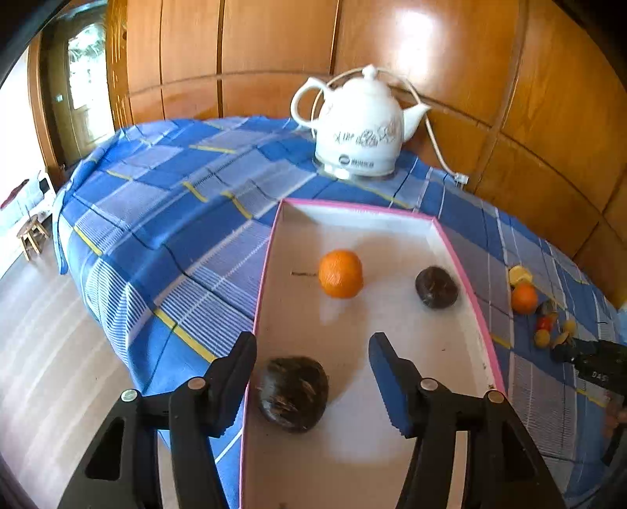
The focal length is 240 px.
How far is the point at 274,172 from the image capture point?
1.152 feet

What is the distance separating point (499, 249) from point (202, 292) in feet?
1.38

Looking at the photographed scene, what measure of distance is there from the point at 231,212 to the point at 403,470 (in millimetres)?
307

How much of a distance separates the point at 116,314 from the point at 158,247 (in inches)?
3.15

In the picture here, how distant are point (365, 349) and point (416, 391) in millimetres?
111

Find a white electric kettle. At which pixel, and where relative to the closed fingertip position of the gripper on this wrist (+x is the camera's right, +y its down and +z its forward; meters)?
[361,129], offset (0.074, -0.250, 0.177)

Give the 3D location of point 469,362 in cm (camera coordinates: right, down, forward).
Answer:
(14.3, 8.1, 17.3)

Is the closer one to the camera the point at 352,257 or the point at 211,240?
the point at 352,257

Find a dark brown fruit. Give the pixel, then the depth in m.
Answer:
(293, 393), 0.123 m

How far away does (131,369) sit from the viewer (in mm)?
155

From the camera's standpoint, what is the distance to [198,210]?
0.811ft

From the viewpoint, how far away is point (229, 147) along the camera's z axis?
0.44m

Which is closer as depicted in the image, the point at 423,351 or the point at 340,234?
the point at 423,351

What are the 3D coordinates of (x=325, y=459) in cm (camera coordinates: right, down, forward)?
(0.9, 12.2, 12.3)

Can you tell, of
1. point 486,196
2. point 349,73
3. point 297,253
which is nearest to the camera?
point 297,253

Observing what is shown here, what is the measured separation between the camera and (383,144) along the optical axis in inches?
12.74

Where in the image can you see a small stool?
(28, 232)

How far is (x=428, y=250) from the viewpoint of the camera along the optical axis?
10.42 inches

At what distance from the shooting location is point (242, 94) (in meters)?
0.55

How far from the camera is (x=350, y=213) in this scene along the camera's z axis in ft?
0.88
